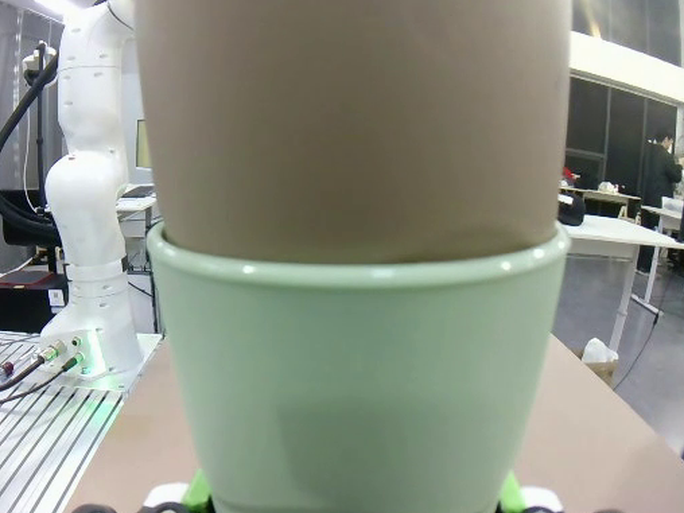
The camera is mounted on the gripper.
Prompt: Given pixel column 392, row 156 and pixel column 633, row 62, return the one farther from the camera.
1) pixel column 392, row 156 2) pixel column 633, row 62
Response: 2) pixel column 633, row 62

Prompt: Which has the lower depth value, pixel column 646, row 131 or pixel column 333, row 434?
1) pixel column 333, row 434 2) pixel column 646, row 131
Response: 1) pixel column 333, row 434

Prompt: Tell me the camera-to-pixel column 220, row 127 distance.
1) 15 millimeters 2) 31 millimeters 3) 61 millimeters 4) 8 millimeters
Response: 3) 61 millimeters

